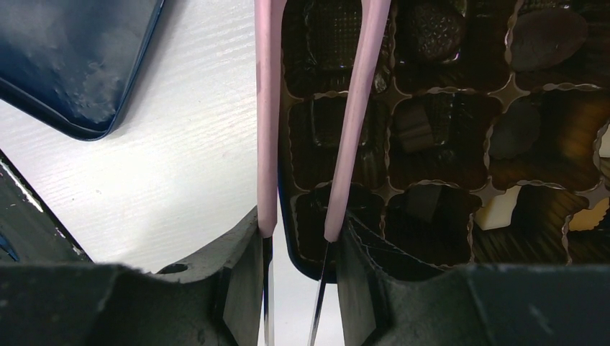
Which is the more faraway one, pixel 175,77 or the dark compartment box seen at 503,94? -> Pixel 175,77
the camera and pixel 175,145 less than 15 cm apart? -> No
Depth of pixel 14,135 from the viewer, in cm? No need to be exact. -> About 22 cm
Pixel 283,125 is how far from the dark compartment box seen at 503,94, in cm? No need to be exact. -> About 8 cm
